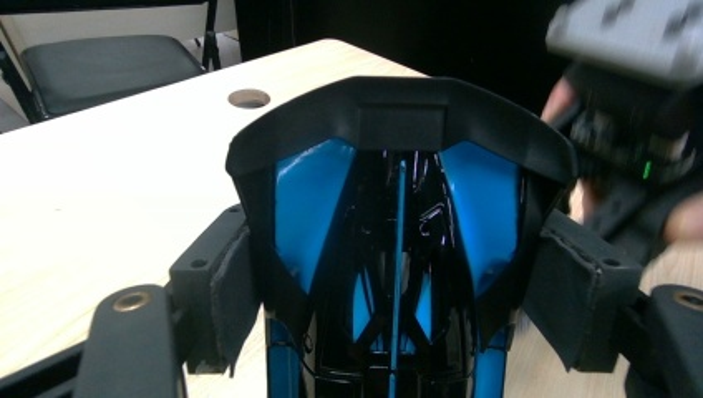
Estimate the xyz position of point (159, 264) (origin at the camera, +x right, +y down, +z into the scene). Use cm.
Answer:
(-13.4, 4.6, 25.1)

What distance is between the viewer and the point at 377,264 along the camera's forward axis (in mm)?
72

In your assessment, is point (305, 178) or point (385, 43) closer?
point (305, 178)

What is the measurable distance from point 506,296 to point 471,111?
0.04m

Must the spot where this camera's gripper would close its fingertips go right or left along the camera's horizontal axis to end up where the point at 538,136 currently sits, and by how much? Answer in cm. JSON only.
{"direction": "right", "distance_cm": 2.4}

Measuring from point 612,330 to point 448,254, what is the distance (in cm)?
2.9

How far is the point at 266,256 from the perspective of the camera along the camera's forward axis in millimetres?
76

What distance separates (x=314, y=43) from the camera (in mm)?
585

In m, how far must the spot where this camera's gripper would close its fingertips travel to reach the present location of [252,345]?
0.15

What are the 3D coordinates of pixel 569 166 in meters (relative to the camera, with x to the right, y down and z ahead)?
(0.041, -0.006, 0.067)

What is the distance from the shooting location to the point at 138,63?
0.98 m

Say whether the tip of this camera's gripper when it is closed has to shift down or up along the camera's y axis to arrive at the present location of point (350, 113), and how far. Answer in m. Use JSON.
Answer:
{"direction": "up", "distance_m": 0.023}

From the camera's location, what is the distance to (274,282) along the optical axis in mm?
75

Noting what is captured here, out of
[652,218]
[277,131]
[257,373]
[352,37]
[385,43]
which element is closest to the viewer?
[277,131]

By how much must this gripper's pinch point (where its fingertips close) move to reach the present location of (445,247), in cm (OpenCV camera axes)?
(0.9, 0.2, -4.2)

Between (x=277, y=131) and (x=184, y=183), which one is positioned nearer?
(x=277, y=131)

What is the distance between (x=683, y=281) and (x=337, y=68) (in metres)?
0.46

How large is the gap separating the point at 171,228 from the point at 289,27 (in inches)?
58.09

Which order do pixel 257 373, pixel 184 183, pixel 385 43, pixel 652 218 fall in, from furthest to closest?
pixel 385 43, pixel 184 183, pixel 257 373, pixel 652 218

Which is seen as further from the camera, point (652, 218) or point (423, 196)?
point (652, 218)

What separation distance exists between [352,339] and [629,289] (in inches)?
1.97

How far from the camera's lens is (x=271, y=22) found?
1546 mm

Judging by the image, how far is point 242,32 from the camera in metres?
1.64

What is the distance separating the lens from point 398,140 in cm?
6.5

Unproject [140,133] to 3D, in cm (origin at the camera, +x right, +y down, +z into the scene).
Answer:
(-21.0, -6.5, 35.5)

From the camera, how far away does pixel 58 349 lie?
202 millimetres

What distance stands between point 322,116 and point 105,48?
1248mm
